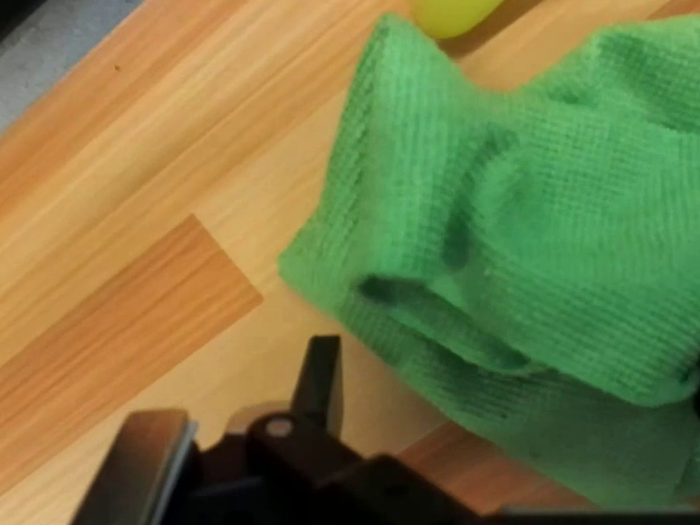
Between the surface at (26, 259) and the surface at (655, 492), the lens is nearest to the surface at (655, 492).
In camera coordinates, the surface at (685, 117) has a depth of 15.7 cm.
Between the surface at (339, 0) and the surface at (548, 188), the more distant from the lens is the surface at (339, 0).
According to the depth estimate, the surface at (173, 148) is 19.6 cm from the camera.
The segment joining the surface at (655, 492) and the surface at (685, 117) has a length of 9.9 cm.
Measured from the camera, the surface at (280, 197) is 19.6 cm away.
